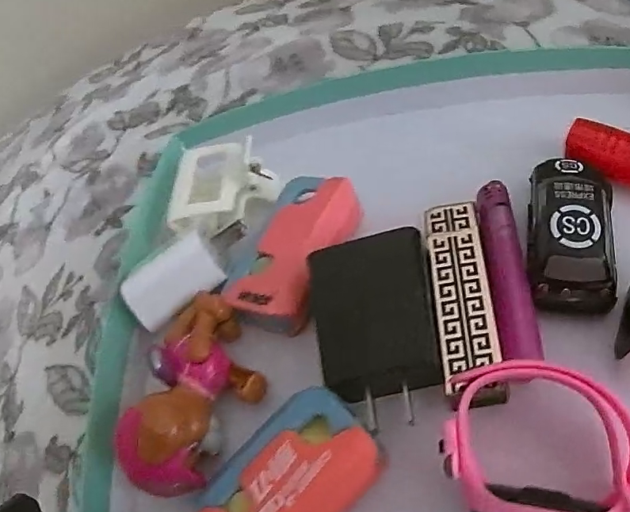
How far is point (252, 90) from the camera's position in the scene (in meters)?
0.343

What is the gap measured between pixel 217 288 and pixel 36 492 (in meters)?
0.161

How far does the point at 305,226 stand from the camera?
0.205 m

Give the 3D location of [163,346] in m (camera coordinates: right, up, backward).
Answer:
(-0.064, -0.033, -0.195)

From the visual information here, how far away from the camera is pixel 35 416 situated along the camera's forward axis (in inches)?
10.02

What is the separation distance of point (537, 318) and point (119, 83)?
1.623 feet

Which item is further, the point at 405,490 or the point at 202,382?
the point at 202,382

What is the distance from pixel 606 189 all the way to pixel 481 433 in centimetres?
11.1

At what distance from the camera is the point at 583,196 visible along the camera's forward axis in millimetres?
156

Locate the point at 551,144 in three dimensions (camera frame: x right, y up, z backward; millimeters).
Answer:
(109, 60, -214)

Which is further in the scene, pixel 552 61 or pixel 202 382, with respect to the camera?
pixel 552 61

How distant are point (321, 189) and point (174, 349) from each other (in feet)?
0.296

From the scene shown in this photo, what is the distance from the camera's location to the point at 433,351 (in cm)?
14.7

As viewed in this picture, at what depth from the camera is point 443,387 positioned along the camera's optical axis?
16.4 cm

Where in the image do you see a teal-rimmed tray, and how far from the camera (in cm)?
(443, 77), 24.3 cm

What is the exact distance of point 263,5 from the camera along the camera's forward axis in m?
0.456

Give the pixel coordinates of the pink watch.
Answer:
(546, 509)

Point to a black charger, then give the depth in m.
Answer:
(376, 315), 0.157 m

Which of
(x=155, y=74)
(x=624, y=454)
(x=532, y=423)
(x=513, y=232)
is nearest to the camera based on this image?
(x=624, y=454)

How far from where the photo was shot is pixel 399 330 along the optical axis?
15.2 centimetres
